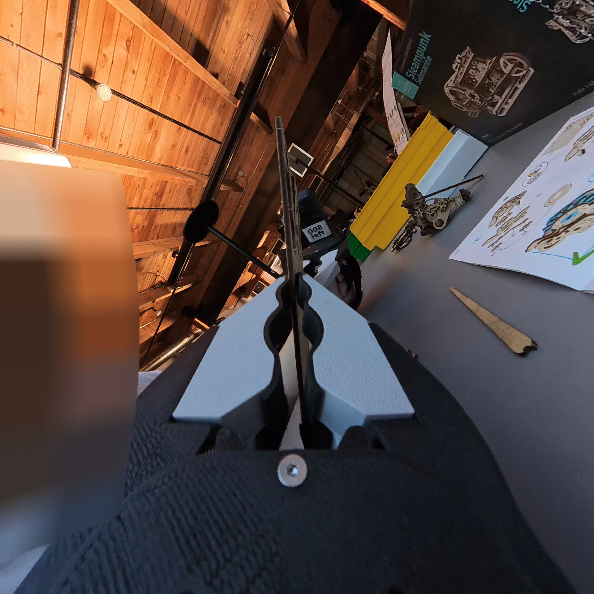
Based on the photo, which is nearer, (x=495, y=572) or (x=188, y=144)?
(x=495, y=572)

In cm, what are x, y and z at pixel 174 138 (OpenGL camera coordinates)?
(-163.6, 212.9, -334.0)

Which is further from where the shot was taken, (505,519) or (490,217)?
(490,217)

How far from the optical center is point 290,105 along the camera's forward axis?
4.55 meters

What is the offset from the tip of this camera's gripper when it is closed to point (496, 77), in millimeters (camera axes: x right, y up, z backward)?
(198, 202, -92)

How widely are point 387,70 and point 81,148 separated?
287.0 cm

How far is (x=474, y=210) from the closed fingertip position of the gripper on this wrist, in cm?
24.1

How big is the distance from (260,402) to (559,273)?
151 millimetres

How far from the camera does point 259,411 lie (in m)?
0.07

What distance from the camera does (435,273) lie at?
0.26m

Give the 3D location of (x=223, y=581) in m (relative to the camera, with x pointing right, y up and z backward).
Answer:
(-0.011, -0.043, -0.038)

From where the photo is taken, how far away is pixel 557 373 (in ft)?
0.32

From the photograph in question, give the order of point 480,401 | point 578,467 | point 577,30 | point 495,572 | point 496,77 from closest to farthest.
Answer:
point 495,572 < point 578,467 < point 480,401 < point 577,30 < point 496,77

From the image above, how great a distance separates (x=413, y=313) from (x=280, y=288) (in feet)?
0.60

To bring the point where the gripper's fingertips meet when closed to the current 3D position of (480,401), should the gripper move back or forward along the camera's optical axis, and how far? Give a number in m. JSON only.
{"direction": "back", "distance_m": 0.033}

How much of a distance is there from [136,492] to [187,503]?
1.1 centimetres

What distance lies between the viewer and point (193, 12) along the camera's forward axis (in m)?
2.59

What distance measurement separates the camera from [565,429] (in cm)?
8.5

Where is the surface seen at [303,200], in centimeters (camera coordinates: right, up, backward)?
(1.0, 13.9, -36.1)

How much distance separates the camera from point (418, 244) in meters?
0.38

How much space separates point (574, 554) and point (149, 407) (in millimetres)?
120

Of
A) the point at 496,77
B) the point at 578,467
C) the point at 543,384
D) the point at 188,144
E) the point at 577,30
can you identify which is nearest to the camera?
the point at 578,467

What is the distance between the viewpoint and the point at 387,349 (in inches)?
3.30

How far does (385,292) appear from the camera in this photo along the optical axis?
380mm

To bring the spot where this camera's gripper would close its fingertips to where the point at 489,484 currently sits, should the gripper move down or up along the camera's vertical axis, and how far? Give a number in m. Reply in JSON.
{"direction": "down", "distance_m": 0.052}

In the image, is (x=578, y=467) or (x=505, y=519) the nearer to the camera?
(x=505, y=519)

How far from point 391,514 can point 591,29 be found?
1.066ft
